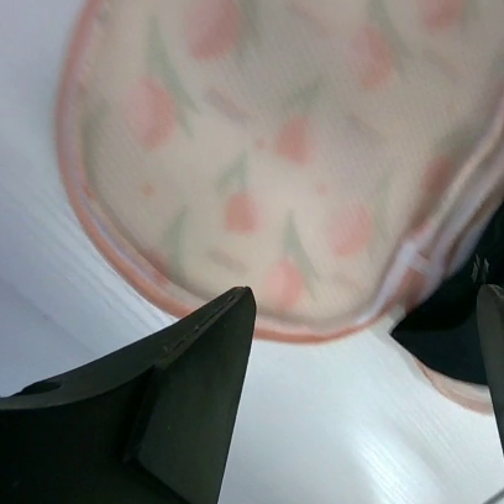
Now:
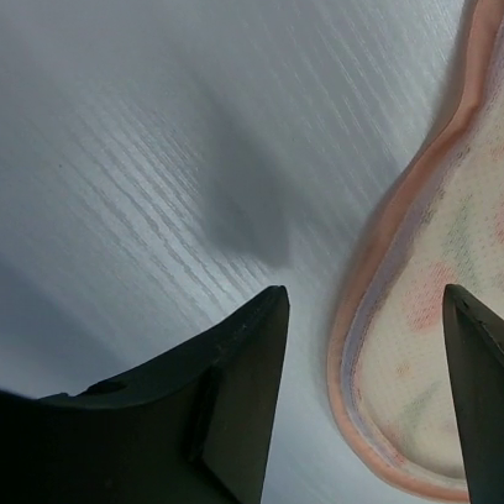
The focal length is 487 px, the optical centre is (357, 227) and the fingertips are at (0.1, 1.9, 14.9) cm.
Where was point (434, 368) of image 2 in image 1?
[178, 193]
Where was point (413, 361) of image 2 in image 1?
[154, 181]
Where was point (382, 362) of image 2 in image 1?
[122, 178]
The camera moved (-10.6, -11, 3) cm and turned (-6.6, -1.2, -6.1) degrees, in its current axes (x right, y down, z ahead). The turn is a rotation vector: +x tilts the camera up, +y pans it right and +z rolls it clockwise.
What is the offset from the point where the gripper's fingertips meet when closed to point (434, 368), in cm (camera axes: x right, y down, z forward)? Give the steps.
In image 1: (178, 193)
Lens distortion: small
Corrected for the turn = (178, 193) rotated by (6.6, 1.2, 6.1) degrees = (194, 118)
Shift in y = 118 - 368 = -250 px
Pixels from centre = 118 - 227 = -109 px
Depth = (focal length · move down - pixels from centre · move ahead) / shift = (487 · (-11) - (-109) · 3) / (-250) = (-5357 - (-327)) / (-250) = -5030 / (-250) = 20.1 cm
Right of the camera = (x - centre x) · depth / focal length = (434 - 357) · 20.1 / 487 = 3.2 cm
Down from the camera = (y - centre y) · depth / focal length = (368 - 227) · 20.1 / 487 = 5.8 cm
From the fingertips = (right, down, depth) - fingertips = (3.2, 5.8, 20.1) - (0.1, 1.9, 14.9) = (3.1, 3.9, 5.2) cm
If I closed now, would that point be between the fingertips? no
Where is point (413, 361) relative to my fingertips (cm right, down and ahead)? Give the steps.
In image 1: (154, 181)
Lens distortion: small
Corrected for the turn = (154, 181) rotated by (6.6, 1.2, 6.1) degrees = (171, 103)
Shift in y = 103 - 361 = -258 px
Pixels from centre = 103 - 227 = -124 px
Depth = (focal length · move down - pixels from centre · move ahead) / shift = (487 · (-11) - (-124) · 3) / (-258) = (-5357 - (-372)) / (-258) = -4985 / (-258) = 19.3 cm
Right of the camera = (x - centre x) · depth / focal length = (413 - 357) · 19.3 / 487 = 2.2 cm
Down from the camera = (y - centre y) · depth / focal length = (361 - 227) · 19.3 / 487 = 5.3 cm
From the fingertips = (right, down, depth) - fingertips = (2.2, 5.3, 19.3) - (0.1, 1.9, 14.9) = (2.1, 3.4, 4.4) cm
If I closed now, would that point be between the fingertips? no
